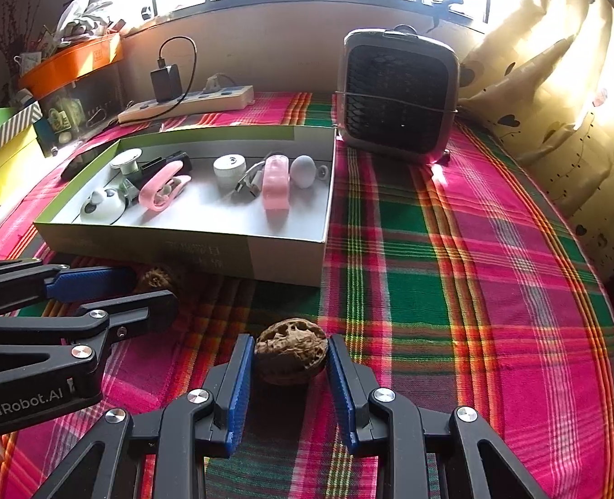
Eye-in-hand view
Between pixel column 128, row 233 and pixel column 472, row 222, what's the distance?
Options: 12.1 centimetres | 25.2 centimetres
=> 25.2 centimetres
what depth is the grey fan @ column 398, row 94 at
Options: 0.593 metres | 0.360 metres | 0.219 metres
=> 0.219 metres
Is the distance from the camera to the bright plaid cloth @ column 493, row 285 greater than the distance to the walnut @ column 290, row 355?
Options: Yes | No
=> Yes
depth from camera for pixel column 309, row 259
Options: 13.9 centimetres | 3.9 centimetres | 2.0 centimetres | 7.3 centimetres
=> 13.9 centimetres
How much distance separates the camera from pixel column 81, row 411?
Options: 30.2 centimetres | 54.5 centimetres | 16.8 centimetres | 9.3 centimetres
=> 9.3 centimetres
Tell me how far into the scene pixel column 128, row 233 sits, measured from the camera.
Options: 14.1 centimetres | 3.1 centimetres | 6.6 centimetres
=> 14.1 centimetres
